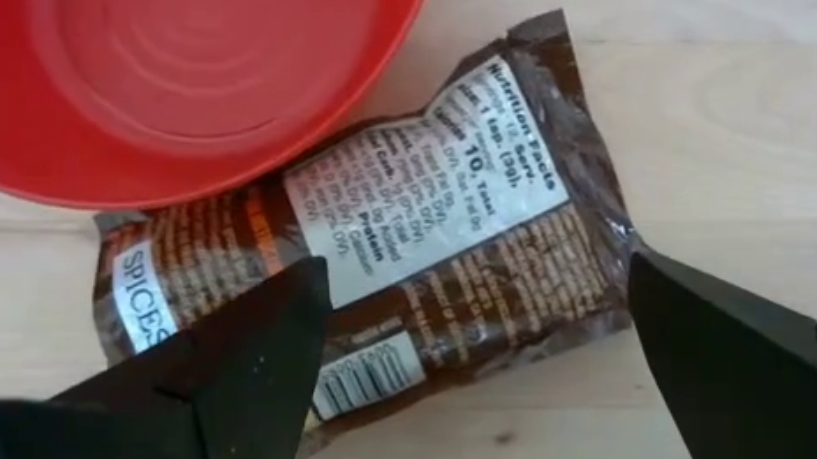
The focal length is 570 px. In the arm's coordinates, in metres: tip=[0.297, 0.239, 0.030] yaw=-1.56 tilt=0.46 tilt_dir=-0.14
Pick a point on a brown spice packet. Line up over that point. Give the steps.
Brown spice packet: at (455, 203)
Spot straight below the gripper: (467, 269)
Gap right in the picture ≈ -0.003 m
Gap up in the picture ≈ 0.014 m
Picture right, in the arm's axes = (cos(yaw), sin(yaw)) = (cos(-1.56), sin(-1.56)) = (0.011, -1.000)
Picture up, in the arm's axes = (-sin(yaw), cos(yaw)) = (1.000, 0.011)
Move = gap right × picture right + gap up × picture up = -0.003 × (0.011, -1.000) + 0.014 × (1.000, 0.011) = (0.014, 0.003) m
New position = tip + move = (0.297, 0.239) + (0.014, 0.003) = (0.311, 0.242) m
Distance to move = √(0.014² + 0.003²) = 0.014 m
Lined up before moving (within 0.02 m)? 0.014 < 0.02, so yes
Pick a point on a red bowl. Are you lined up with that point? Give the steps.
Red bowl: at (138, 7)
Spot straight below the gripper: (467, 269)
Gap right in the picture ≈ -0.079 m
Gap up in the picture ≈ 0.063 m
Picture right, in the arm's axes = (cos(yaw), sin(yaw)) = (cos(-1.56), sin(-1.56)) = (0.011, -1.000)
Picture up, in the arm's axes = (-sin(yaw), cos(yaw)) = (1.000, 0.011)
Move = gap right × picture right + gap up × picture up = -0.079 × (0.011, -1.000) + 0.063 × (1.000, 0.011) = (0.062, 0.080) m
New position = tip + move = (0.297, 0.239) + (0.062, 0.080) = (0.359, 0.319) m
Distance to move = √(0.062² + 0.080²) = 0.101 m
Lined up (within 0.02 m)? 0.101 ≥ 0.02, so no
